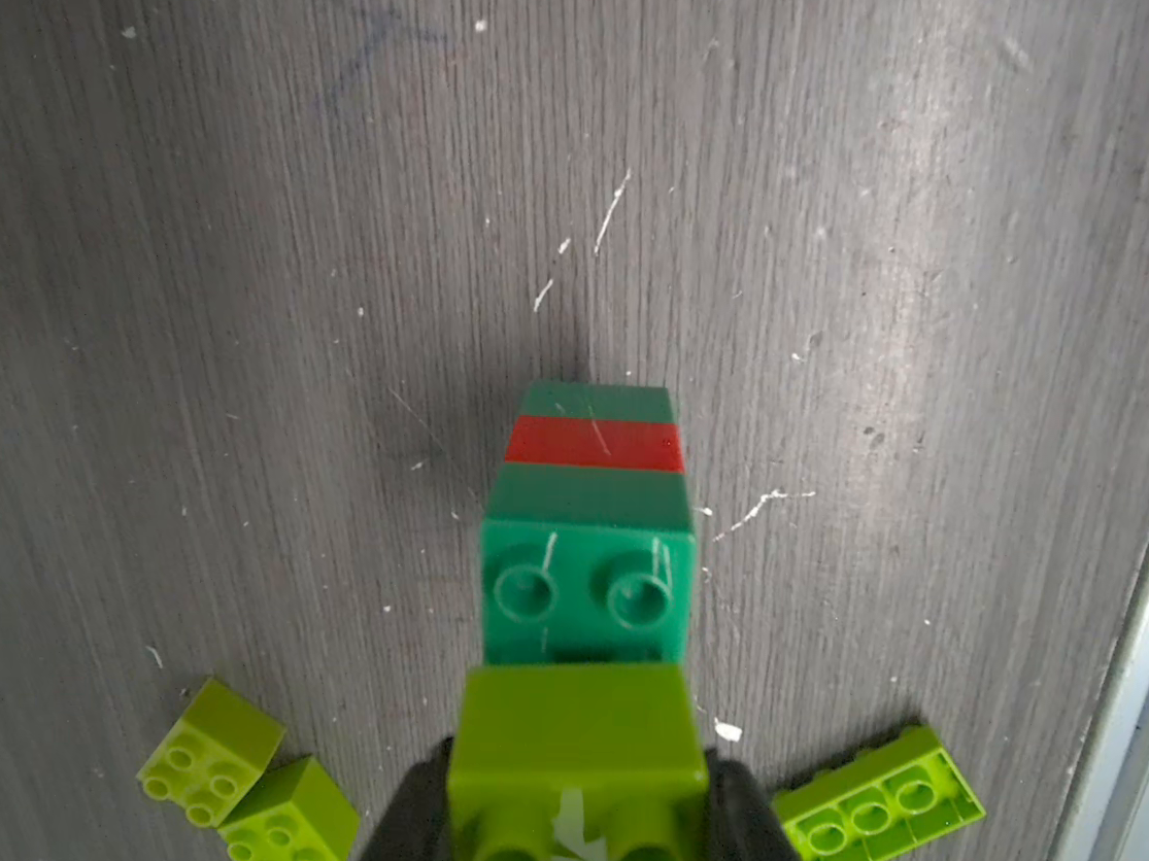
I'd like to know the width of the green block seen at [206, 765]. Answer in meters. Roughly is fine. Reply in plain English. For the green block seen at [206, 765], the width is 0.03 m.
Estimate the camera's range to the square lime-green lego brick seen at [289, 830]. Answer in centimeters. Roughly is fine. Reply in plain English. The distance between the lens and the square lime-green lego brick seen at [289, 830] is 23 cm.
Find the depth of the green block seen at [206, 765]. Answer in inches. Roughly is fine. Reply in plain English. The green block seen at [206, 765] sits 9 in from the camera.
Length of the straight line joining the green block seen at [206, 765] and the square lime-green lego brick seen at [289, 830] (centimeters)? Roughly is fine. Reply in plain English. As the crow flies, the green block seen at [206, 765] to the square lime-green lego brick seen at [289, 830] is 3 cm.
